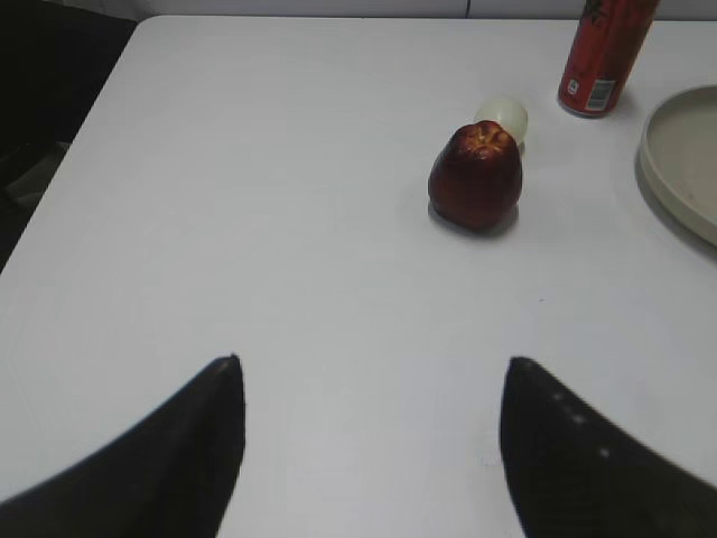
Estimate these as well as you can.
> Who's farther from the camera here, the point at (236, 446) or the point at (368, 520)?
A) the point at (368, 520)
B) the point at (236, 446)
A
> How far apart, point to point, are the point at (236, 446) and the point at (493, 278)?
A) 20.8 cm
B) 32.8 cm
B
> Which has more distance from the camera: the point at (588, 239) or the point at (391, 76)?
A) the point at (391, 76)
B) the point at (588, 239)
A
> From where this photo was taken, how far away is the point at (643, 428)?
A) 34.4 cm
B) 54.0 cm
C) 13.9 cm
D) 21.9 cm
A
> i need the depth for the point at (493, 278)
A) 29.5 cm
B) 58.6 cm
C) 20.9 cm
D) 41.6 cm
D
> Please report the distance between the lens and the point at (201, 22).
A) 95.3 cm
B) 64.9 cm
B
